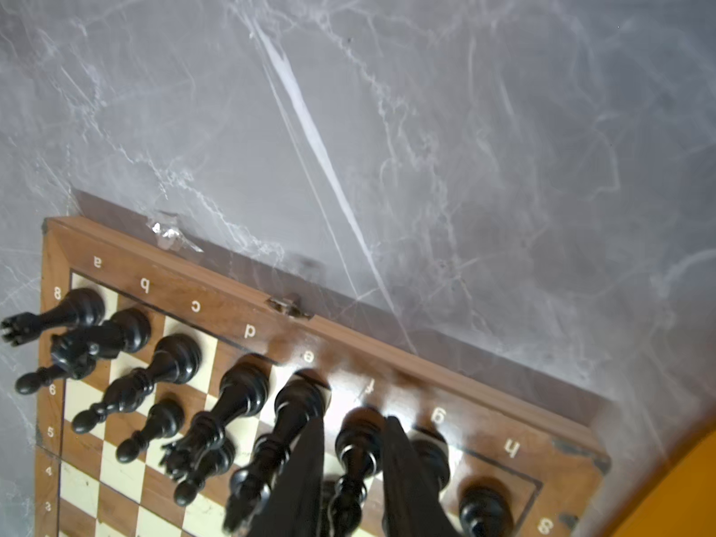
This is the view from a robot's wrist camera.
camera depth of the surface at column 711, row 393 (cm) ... 10
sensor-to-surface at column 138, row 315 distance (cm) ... 13
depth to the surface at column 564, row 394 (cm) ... 11
